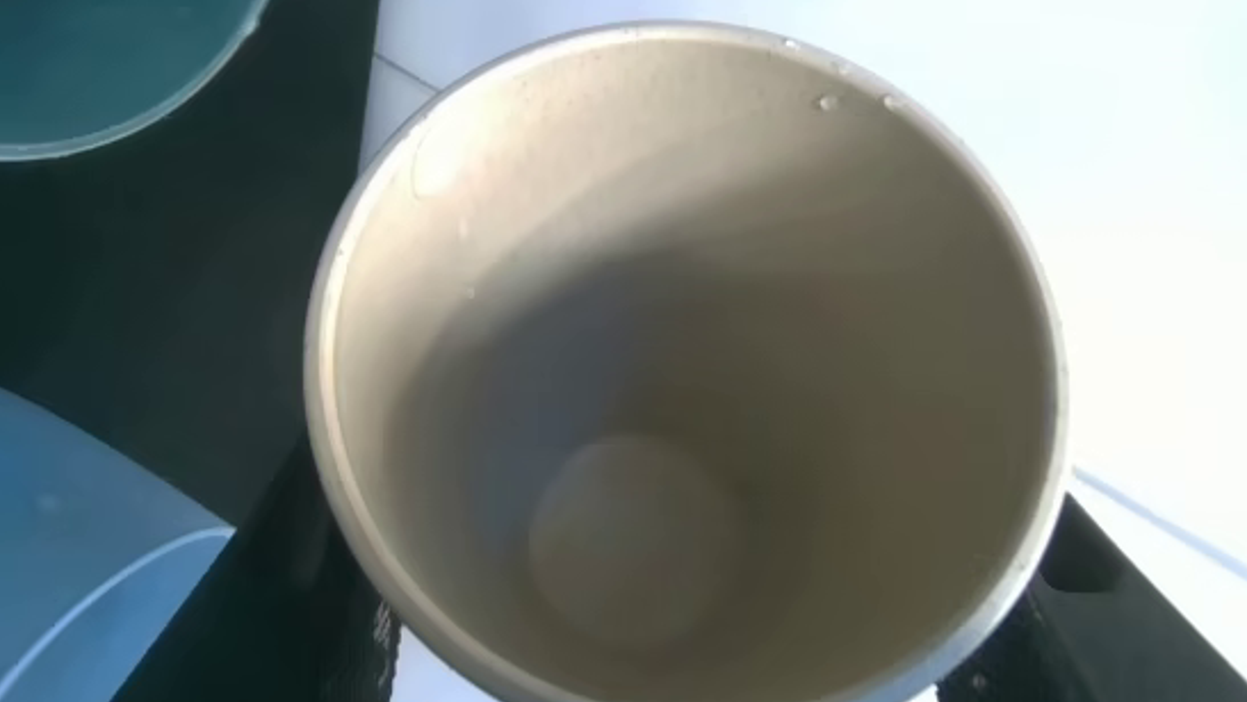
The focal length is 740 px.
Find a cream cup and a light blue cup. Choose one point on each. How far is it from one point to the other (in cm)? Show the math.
Cream cup: pixel (696, 381), depth ≈ 13.3 cm
Light blue cup: pixel (10, 586), depth ≈ 15.1 cm
Gap in the image plane ≈ 14.5 cm
Depth gap = 15.1 − 13.3 = 1.8 cm
Total distance = √(gap in the image plane² + depth gap²) = √(14.5² + 1.8²) = 14.6 cm
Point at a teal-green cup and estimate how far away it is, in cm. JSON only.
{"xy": [58, 62], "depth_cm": 10.0}
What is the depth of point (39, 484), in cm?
16.7
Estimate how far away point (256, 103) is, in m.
0.249
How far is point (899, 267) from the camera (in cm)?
9.5
